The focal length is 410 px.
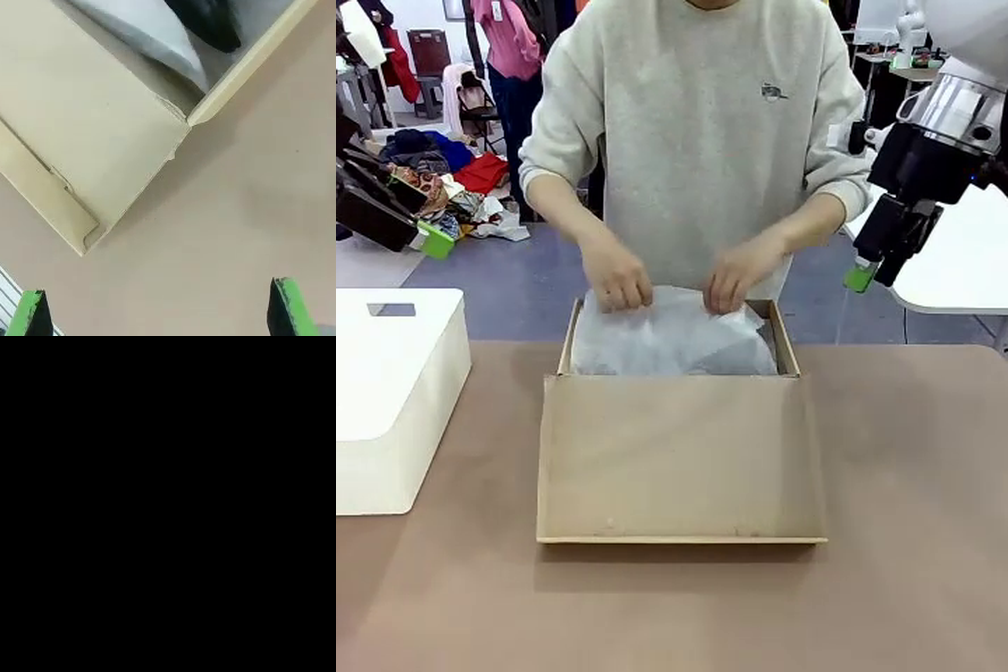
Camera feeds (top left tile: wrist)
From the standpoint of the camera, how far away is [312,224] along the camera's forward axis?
1.297ft

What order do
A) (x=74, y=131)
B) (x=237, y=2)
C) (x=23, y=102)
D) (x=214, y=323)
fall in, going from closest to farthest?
(x=237, y=2)
(x=74, y=131)
(x=23, y=102)
(x=214, y=323)

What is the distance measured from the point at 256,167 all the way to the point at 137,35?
17.6cm

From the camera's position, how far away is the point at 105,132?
0.34 metres

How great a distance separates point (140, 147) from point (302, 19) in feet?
0.65

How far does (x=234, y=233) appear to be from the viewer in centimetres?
41.9

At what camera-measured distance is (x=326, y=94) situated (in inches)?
14.45

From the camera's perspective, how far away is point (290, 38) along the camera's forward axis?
365 millimetres

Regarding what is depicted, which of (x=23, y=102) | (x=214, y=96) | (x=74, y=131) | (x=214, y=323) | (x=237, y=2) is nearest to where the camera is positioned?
(x=214, y=96)

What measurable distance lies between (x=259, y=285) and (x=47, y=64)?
1.012ft

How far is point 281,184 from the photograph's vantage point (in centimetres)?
39.6

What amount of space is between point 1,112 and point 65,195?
12.7cm

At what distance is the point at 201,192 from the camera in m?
0.42

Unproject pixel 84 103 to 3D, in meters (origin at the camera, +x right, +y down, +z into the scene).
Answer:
(-0.070, -0.054, 0.338)

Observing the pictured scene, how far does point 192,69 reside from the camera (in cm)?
31.8

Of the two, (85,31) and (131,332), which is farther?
(131,332)

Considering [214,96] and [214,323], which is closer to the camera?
[214,96]

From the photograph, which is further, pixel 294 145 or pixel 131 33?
pixel 294 145

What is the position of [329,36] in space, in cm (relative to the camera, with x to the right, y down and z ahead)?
(15.4, -12.2, 35.4)

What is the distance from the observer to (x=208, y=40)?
331 millimetres

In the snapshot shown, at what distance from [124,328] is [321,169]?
0.30 meters

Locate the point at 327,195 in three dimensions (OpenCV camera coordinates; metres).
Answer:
(0.158, 0.027, 0.386)

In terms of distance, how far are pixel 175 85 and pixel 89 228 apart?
7.77 inches
